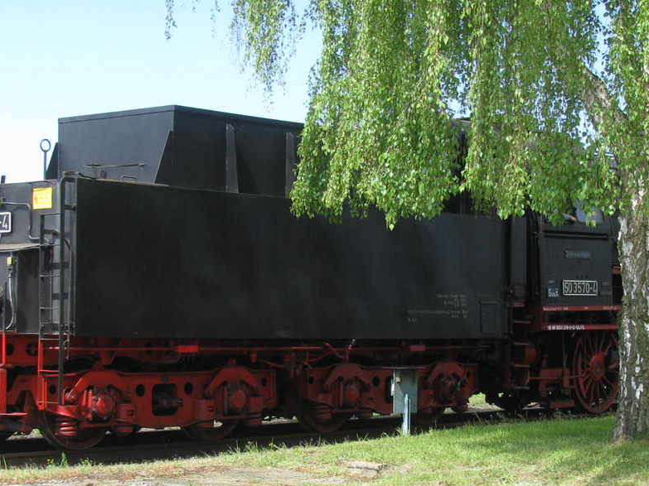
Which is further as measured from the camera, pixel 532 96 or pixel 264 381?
pixel 264 381

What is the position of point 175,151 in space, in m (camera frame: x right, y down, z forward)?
(-1.54, -0.94, 11.13)

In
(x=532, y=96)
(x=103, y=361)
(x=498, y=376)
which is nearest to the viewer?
(x=532, y=96)

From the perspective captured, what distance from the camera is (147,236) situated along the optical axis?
420 inches

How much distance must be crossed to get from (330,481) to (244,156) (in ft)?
13.1

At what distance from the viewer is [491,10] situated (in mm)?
8906

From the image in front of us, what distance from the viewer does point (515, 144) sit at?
8.85 m

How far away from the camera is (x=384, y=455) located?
10.3m

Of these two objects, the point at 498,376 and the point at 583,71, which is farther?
the point at 498,376

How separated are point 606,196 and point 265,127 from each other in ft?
14.5

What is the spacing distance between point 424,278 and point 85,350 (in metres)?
4.22

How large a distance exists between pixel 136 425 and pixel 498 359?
16.8 feet

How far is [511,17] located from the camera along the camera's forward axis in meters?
8.94

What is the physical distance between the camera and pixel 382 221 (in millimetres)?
12445

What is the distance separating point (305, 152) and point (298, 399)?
319 cm

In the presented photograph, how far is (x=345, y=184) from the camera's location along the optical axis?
10136 millimetres

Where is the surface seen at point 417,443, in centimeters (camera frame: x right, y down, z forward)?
(97, 211, 1092)

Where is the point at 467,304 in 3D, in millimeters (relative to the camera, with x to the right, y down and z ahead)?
(1783, 766, 13034)

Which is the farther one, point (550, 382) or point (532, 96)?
point (550, 382)

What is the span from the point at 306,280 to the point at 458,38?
3.53 meters

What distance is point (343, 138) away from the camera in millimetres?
10156

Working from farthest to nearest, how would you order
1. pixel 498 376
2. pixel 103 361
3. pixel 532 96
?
pixel 498 376
pixel 103 361
pixel 532 96

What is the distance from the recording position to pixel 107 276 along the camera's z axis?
407 inches
